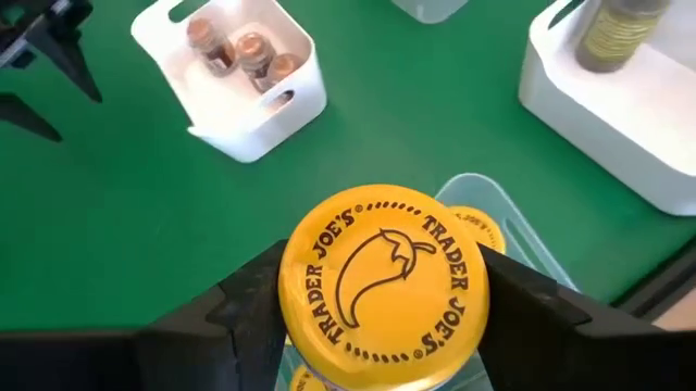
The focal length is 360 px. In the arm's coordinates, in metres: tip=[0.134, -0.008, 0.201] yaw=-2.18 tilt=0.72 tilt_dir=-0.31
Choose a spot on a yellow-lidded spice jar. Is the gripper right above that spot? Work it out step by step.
Yellow-lidded spice jar: at (383, 285)
Going straight down, the gripper lands at: (380, 255)
Error right in the image ≈ 0.005 m
Error up in the image ≈ -0.010 m
Image right, in the arm's axes = (cos(yaw), sin(yaw)) = (cos(-2.18), sin(-2.18)) = (-0.572, -0.820)
Image up, in the arm's axes = (-sin(yaw), cos(yaw)) = (0.820, -0.572)
Move = error right × image right + error up × image up = 0.005 × (-0.572, -0.820) + (-0.010) × (0.820, -0.572) = (-0.011, 0.002) m
Target = tip + move = (0.134, -0.008) + (-0.011, 0.002) = (0.123, -0.006) m
Length of the move = √((-0.011)² + 0.002²) = 0.011 m
Lined up (within 0.02 m)? 0.011 < 0.02, so yes
